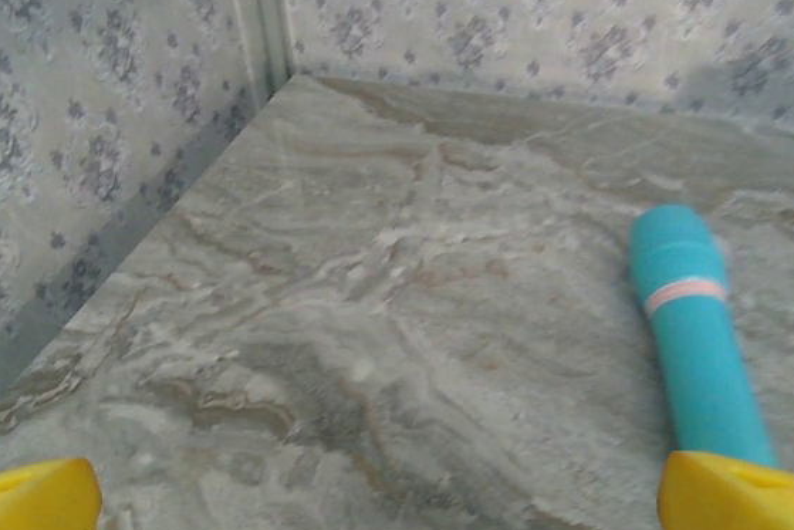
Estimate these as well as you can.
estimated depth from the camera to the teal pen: 26 cm
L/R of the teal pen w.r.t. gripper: right
